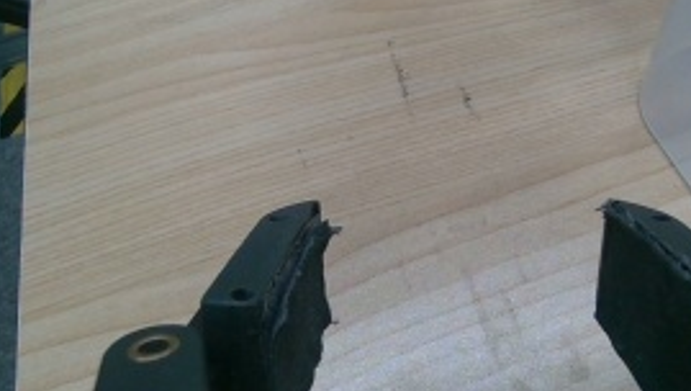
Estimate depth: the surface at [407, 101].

approximately 8.1 inches

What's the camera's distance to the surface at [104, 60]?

approximately 9.9 inches

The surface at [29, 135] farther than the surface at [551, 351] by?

approximately 3.3 inches

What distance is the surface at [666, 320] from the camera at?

approximately 3.0 inches

